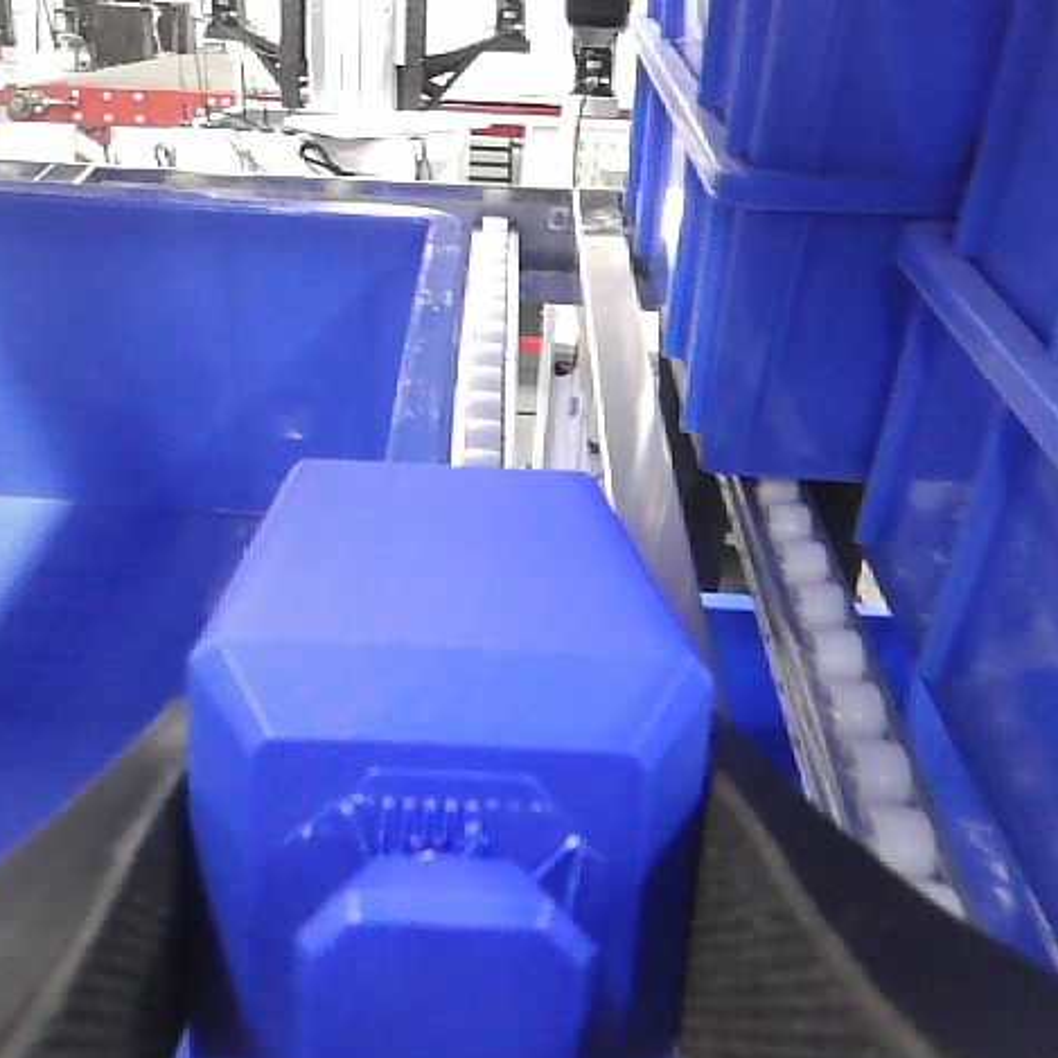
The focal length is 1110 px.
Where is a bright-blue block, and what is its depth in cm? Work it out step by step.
Pixel: (447, 677)
Endpoints: (190, 771), (707, 771)
Apparent span = 707 - 190 = 517 px
True span ≈ 4.3 cm
Depth = focal length * true span / apparent span = 1110 * 4.3 / 517 = 9.2 cm
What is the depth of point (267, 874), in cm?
8.6
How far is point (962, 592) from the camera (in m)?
0.471
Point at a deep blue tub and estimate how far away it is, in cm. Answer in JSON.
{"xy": [66, 337], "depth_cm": 55.2}
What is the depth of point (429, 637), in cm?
9.3
